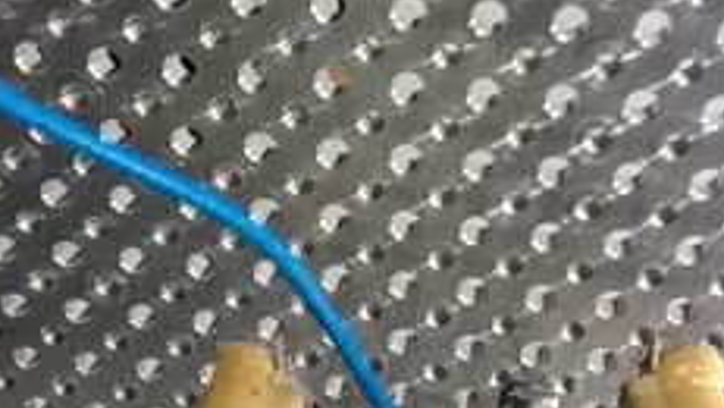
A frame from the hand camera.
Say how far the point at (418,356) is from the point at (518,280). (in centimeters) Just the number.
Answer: 4.1
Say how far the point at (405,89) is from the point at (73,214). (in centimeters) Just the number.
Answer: 10.5
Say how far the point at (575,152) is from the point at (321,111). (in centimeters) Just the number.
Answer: 6.7
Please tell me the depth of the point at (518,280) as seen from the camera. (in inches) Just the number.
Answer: 10.3
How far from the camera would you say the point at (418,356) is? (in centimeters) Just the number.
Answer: 28.1
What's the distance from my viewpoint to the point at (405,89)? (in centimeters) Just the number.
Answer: 24.5
